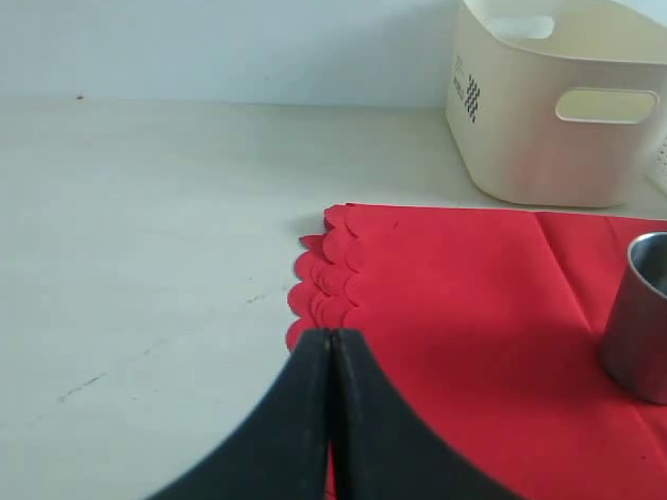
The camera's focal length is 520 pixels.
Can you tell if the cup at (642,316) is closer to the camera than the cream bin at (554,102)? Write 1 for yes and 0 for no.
1

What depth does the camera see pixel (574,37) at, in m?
Depth: 0.604 m.

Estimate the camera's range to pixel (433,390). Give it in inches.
Approximately 12.3 in.

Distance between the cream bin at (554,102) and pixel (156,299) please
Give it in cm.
About 34.3 cm apart.

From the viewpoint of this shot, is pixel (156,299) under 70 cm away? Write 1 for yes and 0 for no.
1

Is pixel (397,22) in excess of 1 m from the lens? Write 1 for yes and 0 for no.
0

